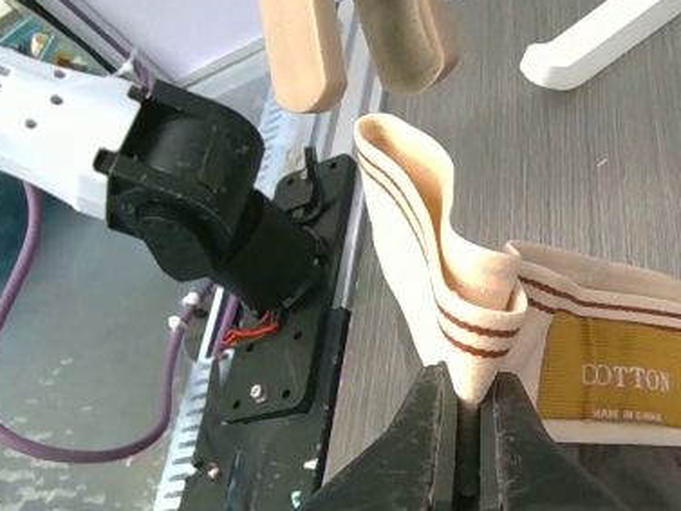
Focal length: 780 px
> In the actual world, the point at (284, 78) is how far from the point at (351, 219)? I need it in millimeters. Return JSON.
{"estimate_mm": 425}
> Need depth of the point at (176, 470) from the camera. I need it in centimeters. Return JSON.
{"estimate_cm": 51.1}
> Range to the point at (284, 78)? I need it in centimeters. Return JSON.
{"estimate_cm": 12.3}
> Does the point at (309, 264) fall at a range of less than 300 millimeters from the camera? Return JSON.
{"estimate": false}
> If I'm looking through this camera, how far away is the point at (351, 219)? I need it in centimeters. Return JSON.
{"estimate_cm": 54.8}
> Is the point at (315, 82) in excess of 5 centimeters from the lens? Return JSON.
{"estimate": true}
